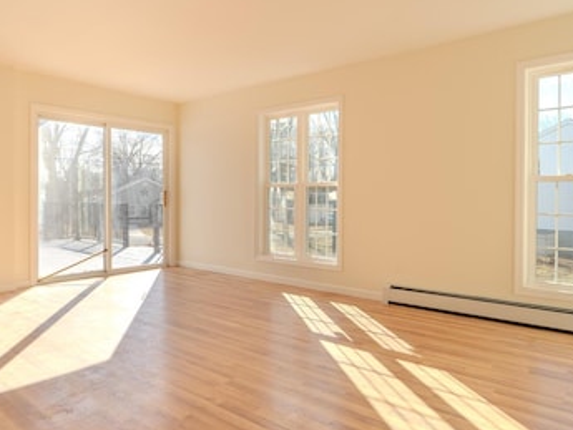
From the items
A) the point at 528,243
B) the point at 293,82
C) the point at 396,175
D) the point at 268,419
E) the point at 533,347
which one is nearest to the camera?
the point at 268,419

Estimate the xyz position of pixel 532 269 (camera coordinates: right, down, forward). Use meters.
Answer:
(2.16, 0.47, 3.85)

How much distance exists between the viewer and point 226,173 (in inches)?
248

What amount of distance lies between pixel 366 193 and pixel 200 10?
2483 mm

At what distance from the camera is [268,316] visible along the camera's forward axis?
4.10 meters

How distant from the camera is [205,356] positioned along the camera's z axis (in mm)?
3070

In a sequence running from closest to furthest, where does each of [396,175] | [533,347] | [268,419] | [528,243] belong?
1. [268,419]
2. [533,347]
3. [528,243]
4. [396,175]

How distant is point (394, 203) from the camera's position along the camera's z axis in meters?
4.60

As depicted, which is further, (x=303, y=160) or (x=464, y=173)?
(x=303, y=160)

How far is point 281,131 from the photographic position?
5820mm

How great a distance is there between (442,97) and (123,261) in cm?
481

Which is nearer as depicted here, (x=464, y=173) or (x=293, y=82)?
(x=464, y=173)

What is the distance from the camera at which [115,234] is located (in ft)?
20.6

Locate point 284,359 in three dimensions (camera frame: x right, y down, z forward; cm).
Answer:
(-1, 97, 301)

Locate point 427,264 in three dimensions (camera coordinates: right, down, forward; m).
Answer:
(1.41, 0.49, 4.37)

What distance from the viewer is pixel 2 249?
16.9 feet

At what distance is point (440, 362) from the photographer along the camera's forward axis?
9.66 feet

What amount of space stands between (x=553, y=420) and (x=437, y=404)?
1.79ft

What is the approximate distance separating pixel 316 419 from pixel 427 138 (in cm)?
304

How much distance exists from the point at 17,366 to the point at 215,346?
1.27 m

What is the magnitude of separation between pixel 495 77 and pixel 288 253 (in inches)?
124

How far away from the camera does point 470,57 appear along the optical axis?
4.03m

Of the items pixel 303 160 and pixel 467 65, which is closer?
pixel 467 65
